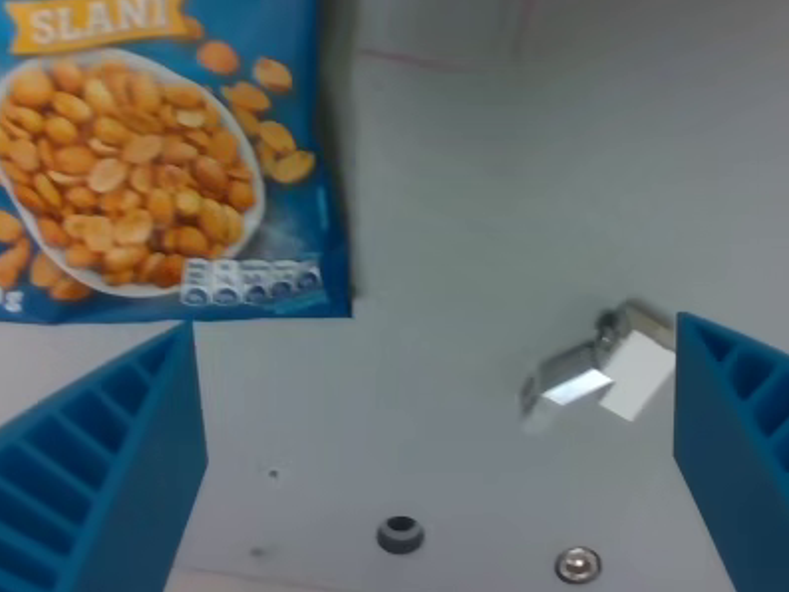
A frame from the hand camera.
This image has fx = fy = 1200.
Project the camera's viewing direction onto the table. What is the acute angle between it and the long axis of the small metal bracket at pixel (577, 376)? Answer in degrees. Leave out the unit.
46
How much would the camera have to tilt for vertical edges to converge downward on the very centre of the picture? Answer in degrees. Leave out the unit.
26
